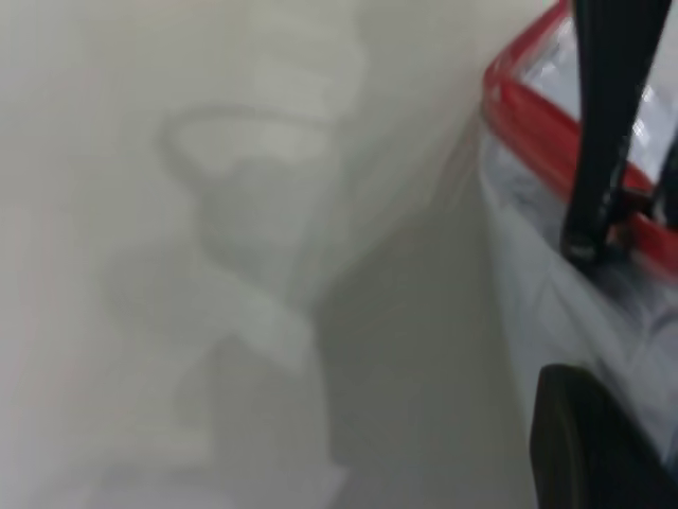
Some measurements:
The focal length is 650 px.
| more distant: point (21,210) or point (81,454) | point (21,210) |
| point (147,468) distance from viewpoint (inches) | 7.3 |
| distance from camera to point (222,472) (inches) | 7.5 |
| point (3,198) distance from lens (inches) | 8.8 |
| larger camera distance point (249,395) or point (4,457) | point (249,395) |
